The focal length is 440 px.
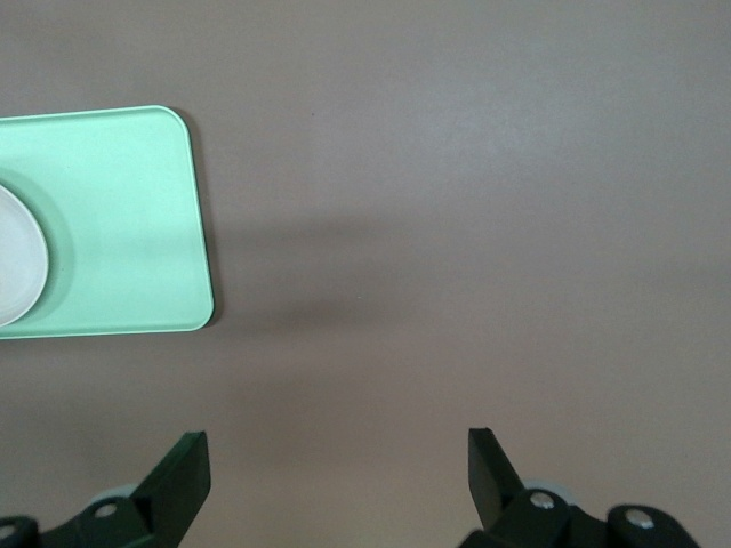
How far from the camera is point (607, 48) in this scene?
45.2 cm

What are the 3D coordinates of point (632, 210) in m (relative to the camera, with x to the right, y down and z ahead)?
(0.293, -0.072, 0.487)

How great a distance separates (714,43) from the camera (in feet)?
1.456

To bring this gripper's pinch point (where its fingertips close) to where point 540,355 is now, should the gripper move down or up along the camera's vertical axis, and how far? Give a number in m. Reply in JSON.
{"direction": "down", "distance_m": 0.037}

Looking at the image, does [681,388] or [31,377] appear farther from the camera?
[31,377]

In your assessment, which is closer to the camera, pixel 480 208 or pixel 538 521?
pixel 538 521

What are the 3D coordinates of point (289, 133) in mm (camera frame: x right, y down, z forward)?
(-88, -160, 494)

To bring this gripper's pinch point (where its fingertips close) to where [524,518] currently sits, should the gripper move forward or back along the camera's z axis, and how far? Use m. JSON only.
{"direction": "back", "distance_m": 0.066}

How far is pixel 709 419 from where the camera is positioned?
0.537 meters

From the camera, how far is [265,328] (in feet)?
1.806

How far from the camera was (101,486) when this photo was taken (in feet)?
2.051

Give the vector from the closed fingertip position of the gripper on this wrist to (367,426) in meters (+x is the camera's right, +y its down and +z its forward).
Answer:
(0.009, 0.135, 0.408)

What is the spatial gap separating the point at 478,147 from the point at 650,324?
29.1cm

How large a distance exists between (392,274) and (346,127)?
175 mm

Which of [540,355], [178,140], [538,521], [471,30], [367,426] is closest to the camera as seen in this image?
[538,521]

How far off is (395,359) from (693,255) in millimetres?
360

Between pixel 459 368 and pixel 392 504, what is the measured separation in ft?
0.716

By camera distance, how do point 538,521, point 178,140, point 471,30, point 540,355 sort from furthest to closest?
point 540,355 > point 178,140 > point 471,30 > point 538,521

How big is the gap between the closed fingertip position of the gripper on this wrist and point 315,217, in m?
0.376

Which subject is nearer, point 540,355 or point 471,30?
point 471,30

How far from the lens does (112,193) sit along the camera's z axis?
1.708 feet

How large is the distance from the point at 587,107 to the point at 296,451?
0.542 m

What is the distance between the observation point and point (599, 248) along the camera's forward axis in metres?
0.499

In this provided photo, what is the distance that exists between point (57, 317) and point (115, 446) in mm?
195

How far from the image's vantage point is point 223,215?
52.1 centimetres

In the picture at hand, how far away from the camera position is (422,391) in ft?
1.821

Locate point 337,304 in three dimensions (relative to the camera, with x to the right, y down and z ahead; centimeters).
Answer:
(-3.7, 3.4, 53.7)
